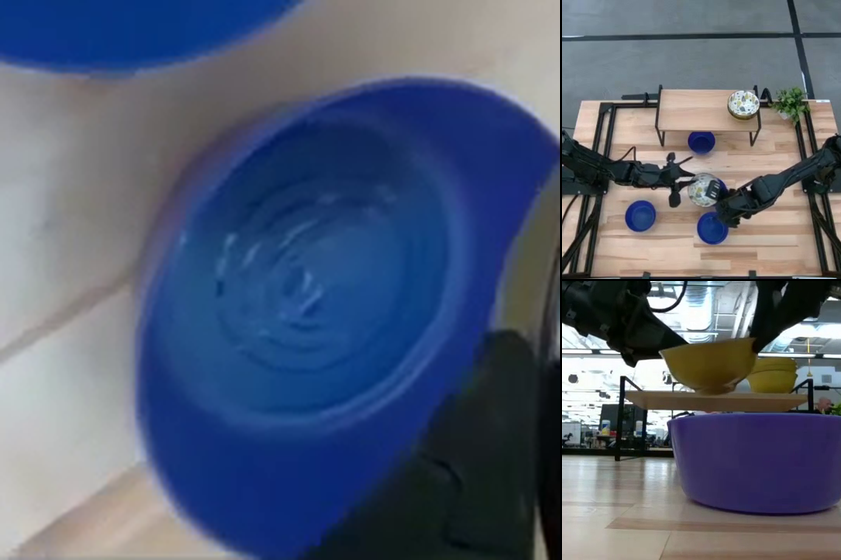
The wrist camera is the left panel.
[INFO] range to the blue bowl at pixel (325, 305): 24.4 centimetres
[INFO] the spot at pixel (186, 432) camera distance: 22.6 centimetres
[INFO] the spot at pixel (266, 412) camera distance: 24.7 centimetres
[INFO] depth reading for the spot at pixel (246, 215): 22.6 centimetres
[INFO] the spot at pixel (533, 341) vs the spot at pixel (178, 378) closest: The spot at pixel (533, 341)
